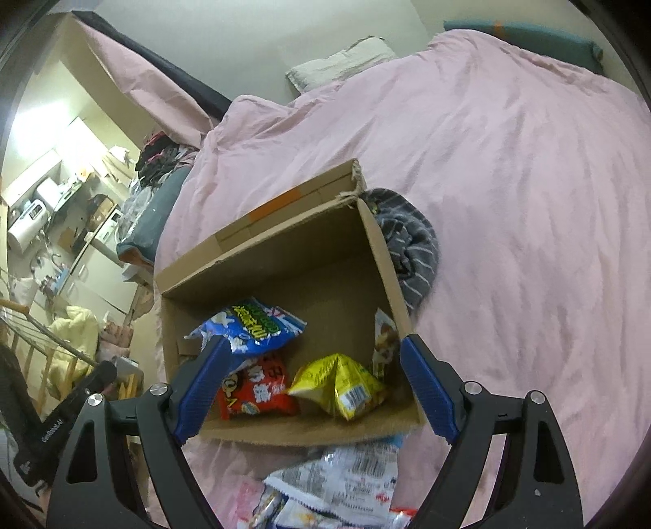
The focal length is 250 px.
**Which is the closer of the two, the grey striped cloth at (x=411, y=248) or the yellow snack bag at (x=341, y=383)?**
the yellow snack bag

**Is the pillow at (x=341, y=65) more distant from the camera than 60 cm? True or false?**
true

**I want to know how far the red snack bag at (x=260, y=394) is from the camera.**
26.5 cm

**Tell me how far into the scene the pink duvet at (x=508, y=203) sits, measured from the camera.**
25.0 cm

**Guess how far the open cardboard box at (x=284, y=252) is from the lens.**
25.6 cm

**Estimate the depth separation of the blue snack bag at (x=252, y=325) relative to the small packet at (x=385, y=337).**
6.3 cm

